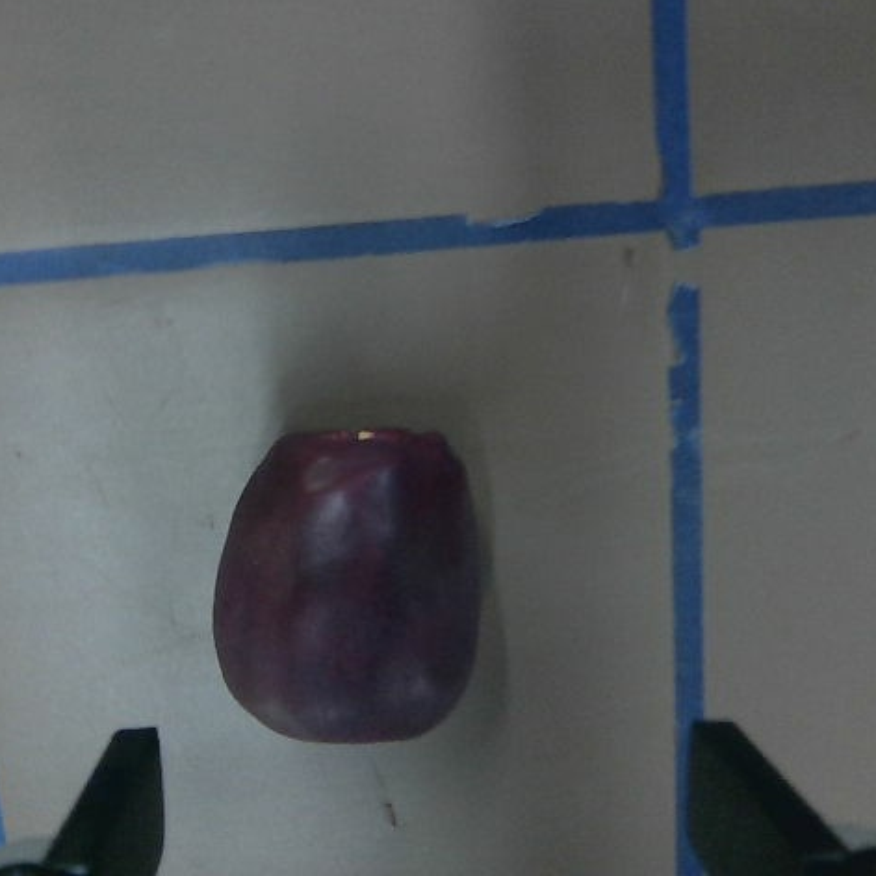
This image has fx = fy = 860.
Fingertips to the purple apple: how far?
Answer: 2.5 inches
